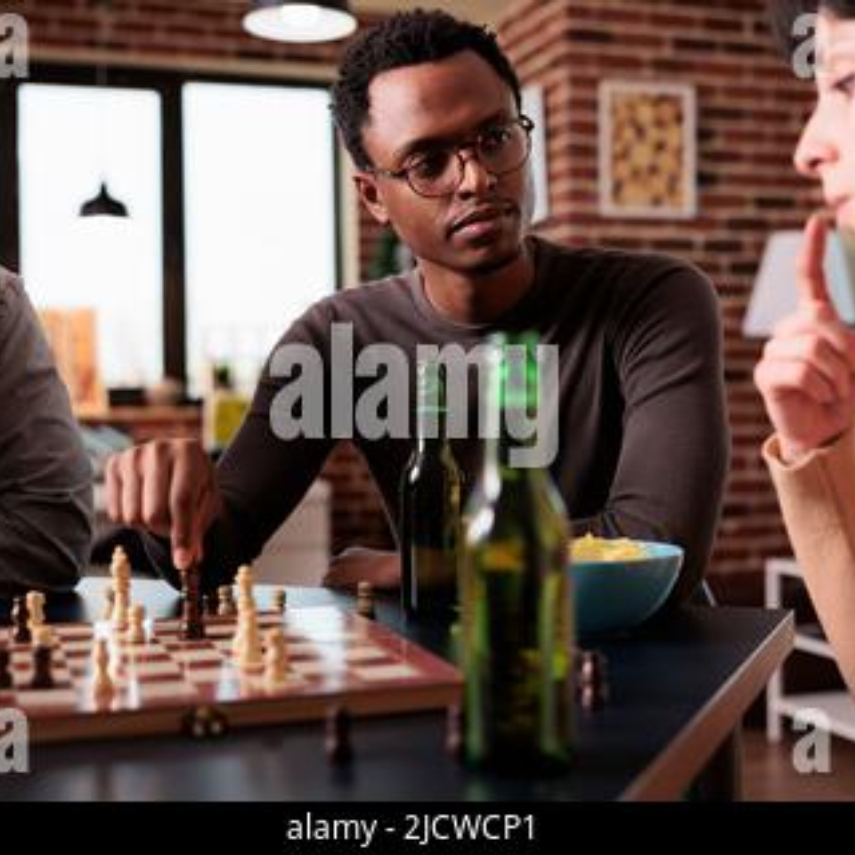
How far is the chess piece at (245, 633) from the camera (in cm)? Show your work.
Opposite edges: (246, 605), (246, 670)
True size ≈ 5.3 cm
Apparent size = 670 - 605 = 65 px
Focal length ≈ 1260 px
Distance from the camera = focal length · true size / apparent size = 1260 · 5.3 / 65 = 102.7 cm
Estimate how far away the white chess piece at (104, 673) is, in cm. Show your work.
Opposite edges: (102, 638), (106, 700)
True size ≈ 4.5 cm
Apparent size = √((106 - 102)² + (700 - 638)²) = 62 px
Distance from the camera = focal length · true size / apparent size = 1260 · 4.5 / 62 = 91.5 cm
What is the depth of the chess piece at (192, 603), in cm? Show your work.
Opposite edges: (192, 566), (193, 640)
True size ≈ 6.7 cm
Apparent size = √((193 - 192)² + (640 - 566)²) = 74 px
Distance from the camera = focal length · true size / apparent size = 1260 · 6.7 / 74 = 114.1 cm
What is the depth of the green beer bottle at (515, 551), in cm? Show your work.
Opposite edges: (498, 336), (523, 771)
True size ≈ 26.3 cm
Apparent size = √((523 - 498)² + (771 - 336)²) = 436 px
Distance from the camera = focal length · true size / apparent size = 1260 · 26.3 / 436 = 76.0 cm
